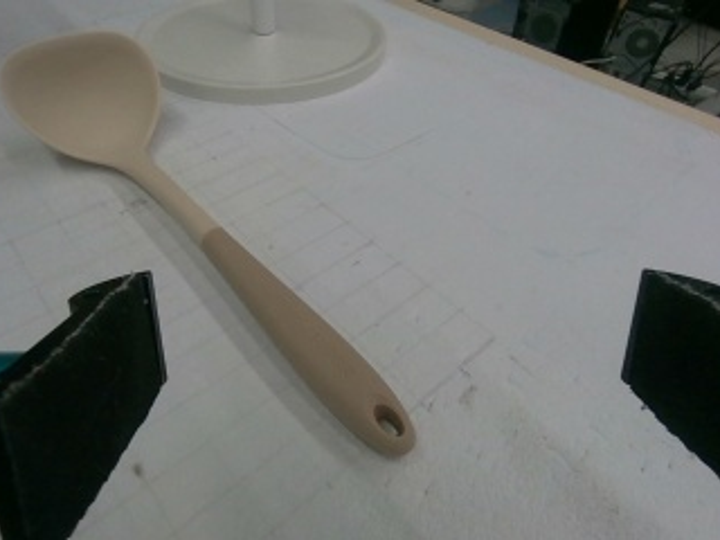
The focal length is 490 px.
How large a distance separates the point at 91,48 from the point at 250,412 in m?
0.25

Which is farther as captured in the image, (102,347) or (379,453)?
(379,453)

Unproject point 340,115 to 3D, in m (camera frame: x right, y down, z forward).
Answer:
(-0.014, -0.107, 0.340)

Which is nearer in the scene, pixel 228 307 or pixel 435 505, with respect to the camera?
pixel 435 505

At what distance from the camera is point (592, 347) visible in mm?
213

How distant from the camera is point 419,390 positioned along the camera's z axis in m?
0.19

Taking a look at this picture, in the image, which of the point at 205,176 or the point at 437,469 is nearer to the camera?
the point at 437,469

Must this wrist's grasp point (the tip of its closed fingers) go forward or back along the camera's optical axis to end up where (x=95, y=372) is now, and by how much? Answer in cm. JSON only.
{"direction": "back", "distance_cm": 4.4}

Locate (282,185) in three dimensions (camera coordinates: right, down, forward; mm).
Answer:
(-45, -49, 281)

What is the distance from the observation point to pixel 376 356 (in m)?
0.20

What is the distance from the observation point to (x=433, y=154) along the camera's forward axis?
1.023ft

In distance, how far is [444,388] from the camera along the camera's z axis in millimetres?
195

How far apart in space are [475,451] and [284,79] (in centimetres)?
28.2

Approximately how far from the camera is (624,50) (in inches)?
64.06

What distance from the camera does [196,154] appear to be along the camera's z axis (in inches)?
11.80

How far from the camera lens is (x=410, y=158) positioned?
12.07 inches

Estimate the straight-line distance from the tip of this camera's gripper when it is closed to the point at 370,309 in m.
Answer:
0.11

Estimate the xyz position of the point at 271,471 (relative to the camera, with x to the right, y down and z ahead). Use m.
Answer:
(-0.031, 0.070, 0.168)

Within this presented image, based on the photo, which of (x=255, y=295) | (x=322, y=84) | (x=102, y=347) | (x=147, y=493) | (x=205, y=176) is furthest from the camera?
(x=322, y=84)

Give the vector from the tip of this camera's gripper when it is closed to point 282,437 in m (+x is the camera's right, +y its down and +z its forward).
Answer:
(-0.032, 0.055, 0.064)

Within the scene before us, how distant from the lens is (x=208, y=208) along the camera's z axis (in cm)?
26.4

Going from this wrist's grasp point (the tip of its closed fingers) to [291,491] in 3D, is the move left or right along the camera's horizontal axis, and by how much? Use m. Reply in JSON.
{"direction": "left", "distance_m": 0.027}

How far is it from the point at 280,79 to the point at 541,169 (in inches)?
7.48

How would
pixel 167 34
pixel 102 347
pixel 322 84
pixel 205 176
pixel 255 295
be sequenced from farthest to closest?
pixel 167 34 → pixel 322 84 → pixel 205 176 → pixel 255 295 → pixel 102 347

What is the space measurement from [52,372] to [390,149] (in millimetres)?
274

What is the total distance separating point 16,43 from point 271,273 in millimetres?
367

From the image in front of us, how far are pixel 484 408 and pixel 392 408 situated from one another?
40 millimetres
